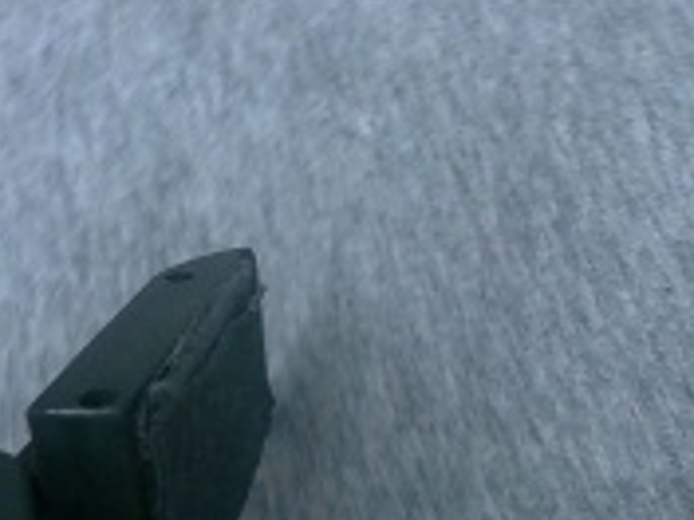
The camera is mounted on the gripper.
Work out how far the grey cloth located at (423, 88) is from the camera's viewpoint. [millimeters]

~118mm.

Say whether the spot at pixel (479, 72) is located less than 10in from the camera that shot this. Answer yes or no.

Yes.

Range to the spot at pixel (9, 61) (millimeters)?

~127mm.

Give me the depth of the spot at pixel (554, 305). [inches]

~4.0in.

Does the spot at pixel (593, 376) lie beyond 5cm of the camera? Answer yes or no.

Yes.

